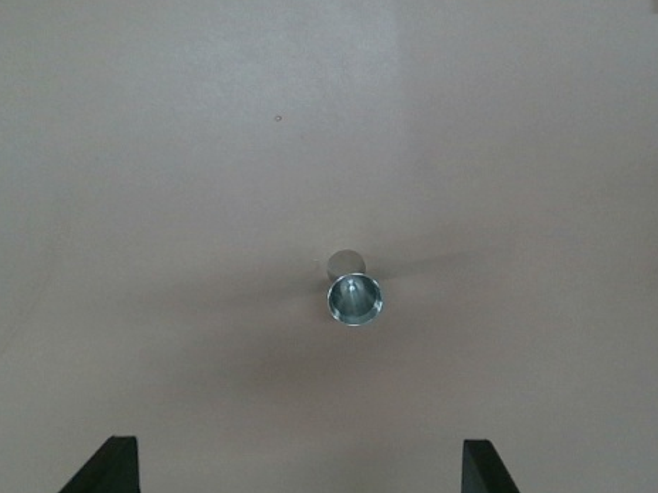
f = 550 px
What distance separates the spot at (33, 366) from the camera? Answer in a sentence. In camera coordinates, the spot at (33, 366) has a depth of 59.0 cm.
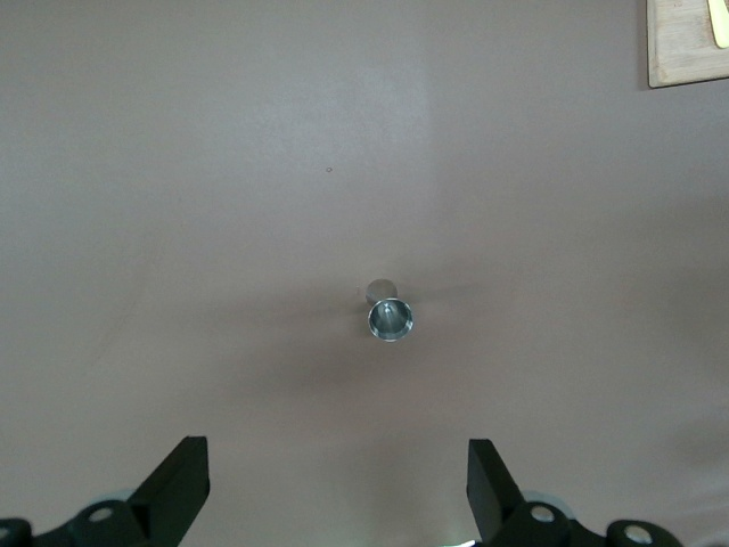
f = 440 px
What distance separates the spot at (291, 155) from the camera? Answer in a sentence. In camera coordinates, the spot at (291, 155) has a depth of 53.4 cm.
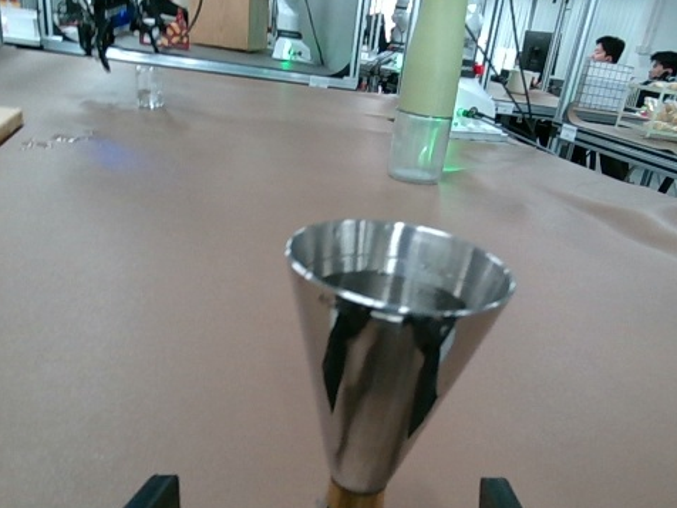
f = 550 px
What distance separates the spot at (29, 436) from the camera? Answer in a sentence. In camera coordinates, the spot at (29, 436) has a depth of 21.0 cm.
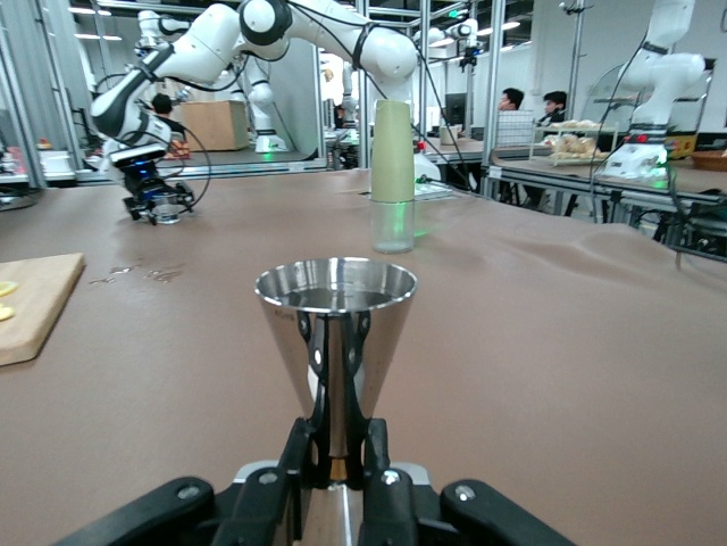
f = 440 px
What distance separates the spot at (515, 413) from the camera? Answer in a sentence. In camera coordinates, the spot at (515, 413) has a depth of 32.5 cm.
